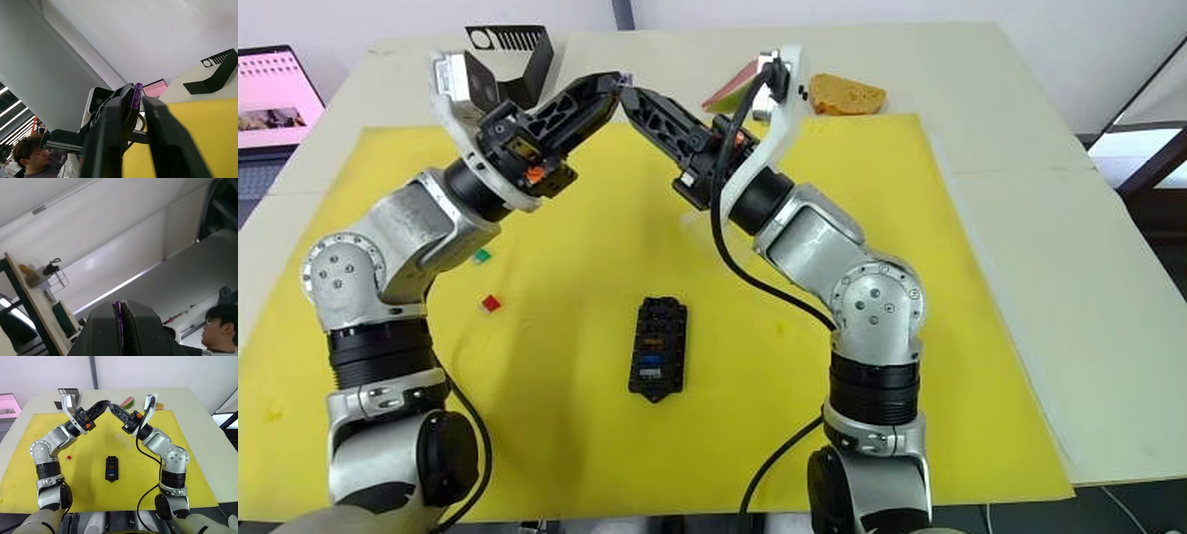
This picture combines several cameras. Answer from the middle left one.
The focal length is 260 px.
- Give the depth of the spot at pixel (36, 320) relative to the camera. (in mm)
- 1184mm
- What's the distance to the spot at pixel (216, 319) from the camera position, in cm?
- 119.3cm
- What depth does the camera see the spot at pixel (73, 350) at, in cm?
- 6.8cm
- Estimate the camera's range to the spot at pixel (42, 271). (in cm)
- 135.1cm
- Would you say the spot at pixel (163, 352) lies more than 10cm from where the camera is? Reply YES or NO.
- NO
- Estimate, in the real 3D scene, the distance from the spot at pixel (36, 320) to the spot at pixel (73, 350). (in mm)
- 1203mm
